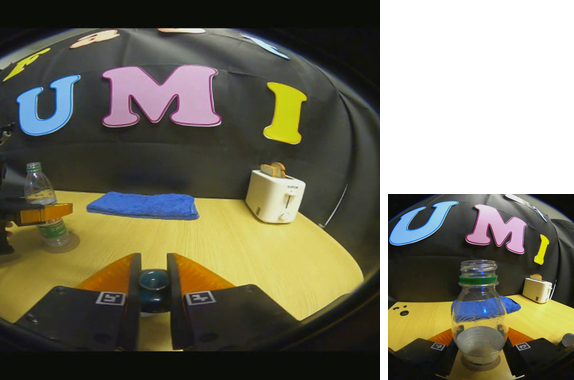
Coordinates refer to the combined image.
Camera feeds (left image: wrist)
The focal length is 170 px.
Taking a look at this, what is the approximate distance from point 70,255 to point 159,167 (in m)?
0.43

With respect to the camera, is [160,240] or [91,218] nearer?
[160,240]

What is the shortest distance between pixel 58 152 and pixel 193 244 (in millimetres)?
636

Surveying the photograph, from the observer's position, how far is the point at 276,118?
0.50m

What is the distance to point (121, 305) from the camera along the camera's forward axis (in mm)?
55

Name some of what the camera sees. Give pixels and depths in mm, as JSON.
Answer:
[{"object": "lid knob", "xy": [153, 280], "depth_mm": 97}, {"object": "tabletop", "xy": [226, 248], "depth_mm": 365}, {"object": "coaster", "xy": [73, 242], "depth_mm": 311}, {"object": "toaster", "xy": [277, 195], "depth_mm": 446}]

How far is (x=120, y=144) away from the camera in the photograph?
532 mm

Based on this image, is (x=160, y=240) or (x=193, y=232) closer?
(x=160, y=240)

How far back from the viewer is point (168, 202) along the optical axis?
0.56 meters

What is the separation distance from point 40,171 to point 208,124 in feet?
1.62

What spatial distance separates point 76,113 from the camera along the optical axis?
1.480ft

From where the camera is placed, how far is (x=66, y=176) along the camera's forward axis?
570mm

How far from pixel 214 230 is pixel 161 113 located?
17.18 inches

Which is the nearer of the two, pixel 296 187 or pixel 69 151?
pixel 296 187

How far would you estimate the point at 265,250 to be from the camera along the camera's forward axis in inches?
13.94

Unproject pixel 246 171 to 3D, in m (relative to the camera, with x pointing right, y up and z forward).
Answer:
(0.217, 0.077, 0.611)

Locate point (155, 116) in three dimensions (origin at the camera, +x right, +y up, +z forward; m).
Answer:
(-0.101, 0.273, 0.494)

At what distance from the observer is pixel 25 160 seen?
49.1 cm
